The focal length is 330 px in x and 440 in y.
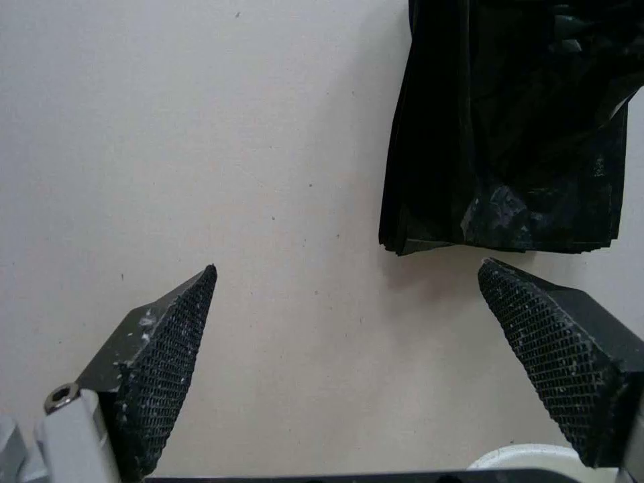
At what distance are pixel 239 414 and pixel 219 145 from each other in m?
0.361

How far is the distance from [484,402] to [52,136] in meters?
0.813

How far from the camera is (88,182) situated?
1.751 ft

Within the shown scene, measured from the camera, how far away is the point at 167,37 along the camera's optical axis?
498 mm

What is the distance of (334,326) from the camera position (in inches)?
22.60

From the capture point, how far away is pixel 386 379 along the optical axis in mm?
589

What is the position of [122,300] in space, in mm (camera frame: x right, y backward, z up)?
(-348, -565, -75)

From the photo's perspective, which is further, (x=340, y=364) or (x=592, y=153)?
(x=340, y=364)

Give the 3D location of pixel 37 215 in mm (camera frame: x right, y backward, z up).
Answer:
(-477, -540, 36)

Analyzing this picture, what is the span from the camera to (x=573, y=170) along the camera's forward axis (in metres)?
0.429

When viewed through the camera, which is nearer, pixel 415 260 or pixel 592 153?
pixel 592 153

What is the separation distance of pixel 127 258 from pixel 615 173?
2.407 ft

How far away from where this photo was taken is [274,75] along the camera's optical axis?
0.509 meters

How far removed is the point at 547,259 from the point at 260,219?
48.4cm

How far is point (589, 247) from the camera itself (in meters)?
0.447

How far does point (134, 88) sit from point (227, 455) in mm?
504

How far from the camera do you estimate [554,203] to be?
1.455 feet

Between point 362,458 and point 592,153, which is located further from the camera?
point 362,458

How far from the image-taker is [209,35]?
1.635ft

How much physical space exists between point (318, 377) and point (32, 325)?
51.1 centimetres

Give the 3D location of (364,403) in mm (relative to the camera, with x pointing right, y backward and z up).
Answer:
(78, -594, -219)
